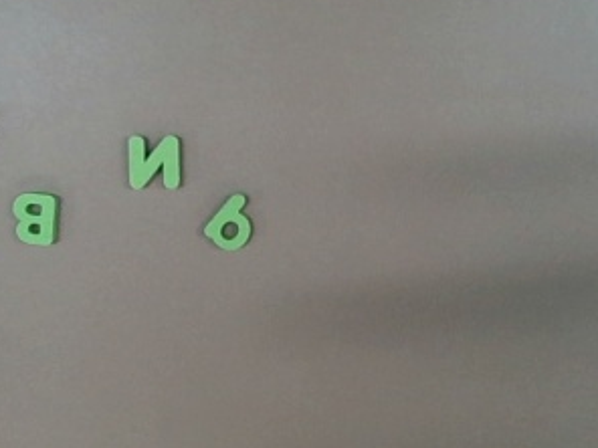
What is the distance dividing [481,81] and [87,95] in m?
0.234

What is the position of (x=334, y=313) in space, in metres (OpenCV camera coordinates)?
(0.021, 0.056, 0.490)

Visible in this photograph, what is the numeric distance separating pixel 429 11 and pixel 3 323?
321mm

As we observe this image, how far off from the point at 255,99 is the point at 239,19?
0.156 ft

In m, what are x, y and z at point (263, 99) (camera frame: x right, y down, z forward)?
(-0.022, -0.074, 0.467)

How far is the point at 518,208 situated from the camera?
1.602 ft

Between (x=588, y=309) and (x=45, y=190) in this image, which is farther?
(x=588, y=309)

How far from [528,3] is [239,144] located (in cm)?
18.9

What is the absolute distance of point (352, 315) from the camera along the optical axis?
0.491m

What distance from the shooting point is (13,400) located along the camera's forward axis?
484mm

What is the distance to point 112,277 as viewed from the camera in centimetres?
47.6

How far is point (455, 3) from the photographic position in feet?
1.531

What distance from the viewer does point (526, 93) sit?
478mm

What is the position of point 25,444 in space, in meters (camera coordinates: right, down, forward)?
(-0.176, 0.142, 0.489)

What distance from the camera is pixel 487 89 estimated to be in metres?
0.476

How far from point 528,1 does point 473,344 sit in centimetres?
21.1

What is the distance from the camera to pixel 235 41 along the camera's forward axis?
460 millimetres

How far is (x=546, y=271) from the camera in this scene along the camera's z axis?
0.496 meters

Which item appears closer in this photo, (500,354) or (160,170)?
(160,170)

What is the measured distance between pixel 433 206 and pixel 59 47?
243 mm

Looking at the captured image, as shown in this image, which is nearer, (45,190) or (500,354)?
(45,190)
